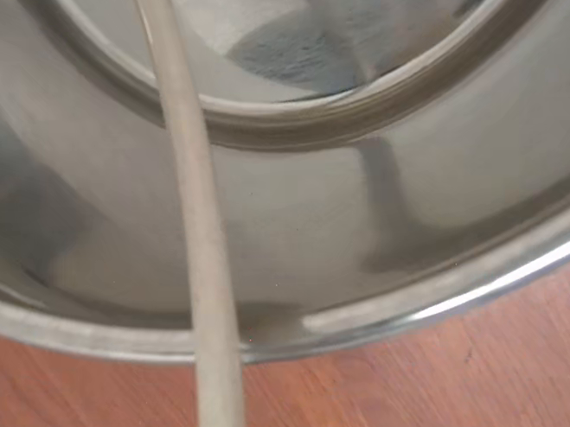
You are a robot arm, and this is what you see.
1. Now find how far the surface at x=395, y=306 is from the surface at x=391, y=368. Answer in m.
~0.215 meters
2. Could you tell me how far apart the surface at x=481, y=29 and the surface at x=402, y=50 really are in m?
~0.029 meters
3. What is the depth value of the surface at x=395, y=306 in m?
~0.100 meters
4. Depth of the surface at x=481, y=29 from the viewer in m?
~0.234 meters
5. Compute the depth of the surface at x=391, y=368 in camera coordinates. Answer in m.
~0.303 meters
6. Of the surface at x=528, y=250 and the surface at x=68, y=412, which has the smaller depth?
the surface at x=528, y=250
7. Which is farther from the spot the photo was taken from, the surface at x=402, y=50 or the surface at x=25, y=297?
the surface at x=402, y=50
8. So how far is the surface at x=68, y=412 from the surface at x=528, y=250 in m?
~0.337 meters
